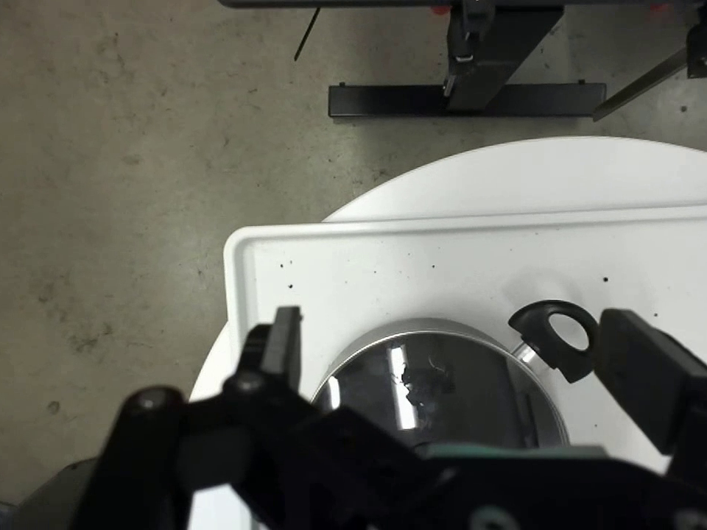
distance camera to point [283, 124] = 1.35 m.
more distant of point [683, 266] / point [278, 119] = Point [278, 119].
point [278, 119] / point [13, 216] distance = 0.77 m.
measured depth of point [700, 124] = 1.28 m.
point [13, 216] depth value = 1.44 m.
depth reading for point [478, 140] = 1.31 m.
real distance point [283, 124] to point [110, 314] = 0.69 m.
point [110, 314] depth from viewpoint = 1.45 m.
